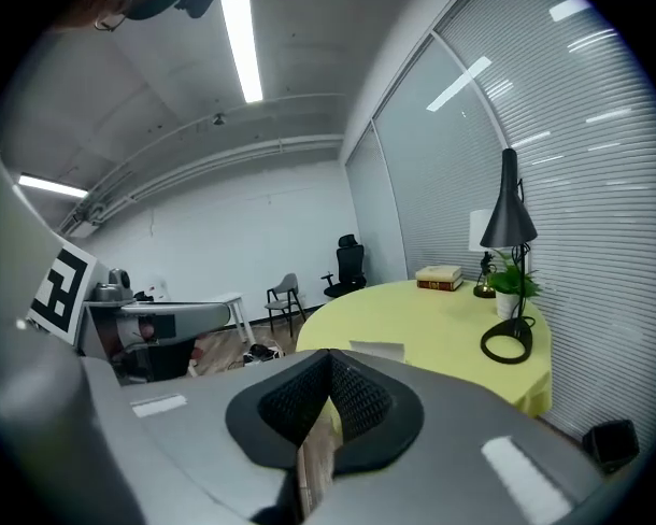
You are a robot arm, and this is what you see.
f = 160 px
400 centimetres — is the point at (396, 249) closer than that to the camera? Yes or no?
yes

Say which is nearer to the lens: the point at (398, 255) or the point at (436, 140).
the point at (436, 140)

How far into the scene is the point at (450, 212), counting from the camera? No need to be exact. Don't use digits.
ninety-three centimetres

Tell which is farther away: the point at (288, 151) or the point at (372, 328).
the point at (288, 151)

How far back from the lens is the point at (376, 258)? No need to be exact. Don't use digits.
two hundred nineteen centimetres

